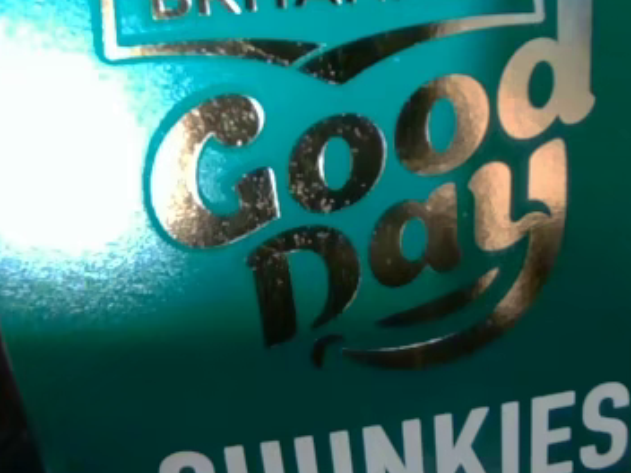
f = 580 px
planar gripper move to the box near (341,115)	Left 0.2 centimeters, then up 5.4 centimeters.
